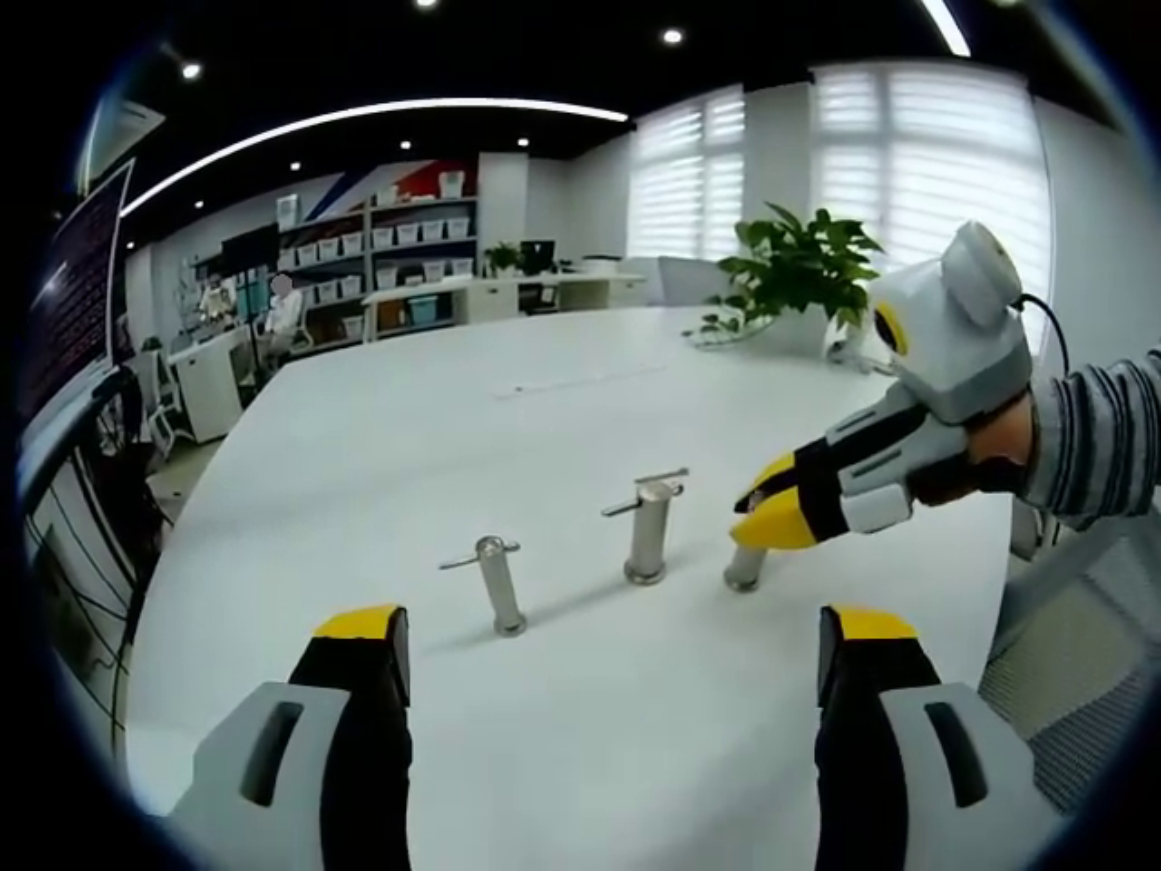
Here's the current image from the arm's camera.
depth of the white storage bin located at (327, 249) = 3.31 m
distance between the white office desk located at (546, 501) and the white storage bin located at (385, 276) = 4.90 m
